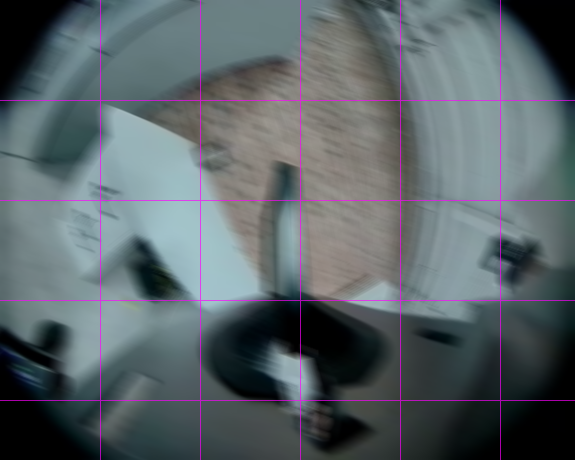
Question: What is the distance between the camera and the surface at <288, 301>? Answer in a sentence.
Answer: The range from the camera to the surface at <288, 301> is 10 cm.

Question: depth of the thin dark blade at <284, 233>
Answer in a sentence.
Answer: The distance from the camera to the thin dark blade at <284, 233> is 11 cm.

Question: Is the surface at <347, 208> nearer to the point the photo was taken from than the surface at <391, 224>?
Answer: yep

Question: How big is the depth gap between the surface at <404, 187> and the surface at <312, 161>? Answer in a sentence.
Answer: Taking the surface at <312, 161> as the reference, the surface at <404, 187> is farther away by 26 cm.

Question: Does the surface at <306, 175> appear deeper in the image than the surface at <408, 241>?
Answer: nope

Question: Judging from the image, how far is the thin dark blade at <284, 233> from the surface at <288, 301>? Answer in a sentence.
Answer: The straight-line distance between the thin dark blade at <284, 233> and the surface at <288, 301> is 5 cm.

